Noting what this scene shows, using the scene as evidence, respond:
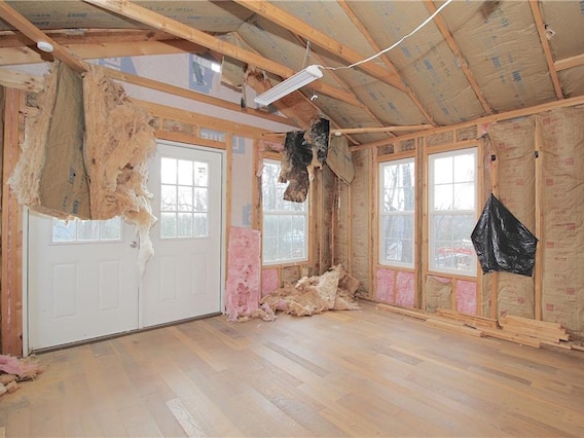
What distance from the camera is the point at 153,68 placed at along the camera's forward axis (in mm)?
3794

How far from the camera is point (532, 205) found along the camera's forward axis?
347cm

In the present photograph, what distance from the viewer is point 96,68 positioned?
3.04 meters

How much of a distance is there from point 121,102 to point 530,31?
3887 mm

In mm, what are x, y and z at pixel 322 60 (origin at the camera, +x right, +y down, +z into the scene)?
(361, -1874, 3715)

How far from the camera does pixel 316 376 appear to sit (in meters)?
2.60

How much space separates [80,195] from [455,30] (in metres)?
3.79

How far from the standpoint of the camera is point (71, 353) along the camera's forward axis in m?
3.05

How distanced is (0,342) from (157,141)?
2458 millimetres

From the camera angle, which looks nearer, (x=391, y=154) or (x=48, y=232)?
(x=48, y=232)

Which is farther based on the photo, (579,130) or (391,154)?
(391,154)

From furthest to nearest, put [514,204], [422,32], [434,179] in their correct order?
[434,179] > [514,204] > [422,32]

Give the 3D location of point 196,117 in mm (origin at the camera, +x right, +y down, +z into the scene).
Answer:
(-1221, -1303, 4080)

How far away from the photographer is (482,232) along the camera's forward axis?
12.3 feet

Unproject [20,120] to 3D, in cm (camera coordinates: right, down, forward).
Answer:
(-255, -92, 300)

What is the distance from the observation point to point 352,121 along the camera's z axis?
4895 millimetres

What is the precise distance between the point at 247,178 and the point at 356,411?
327cm

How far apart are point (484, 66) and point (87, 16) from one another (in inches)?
151

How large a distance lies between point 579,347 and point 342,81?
389cm

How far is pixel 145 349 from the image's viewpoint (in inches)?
124

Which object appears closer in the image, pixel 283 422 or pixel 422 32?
pixel 283 422

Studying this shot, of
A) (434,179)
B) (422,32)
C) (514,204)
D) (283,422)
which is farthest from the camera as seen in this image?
(434,179)

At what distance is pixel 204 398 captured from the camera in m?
2.29
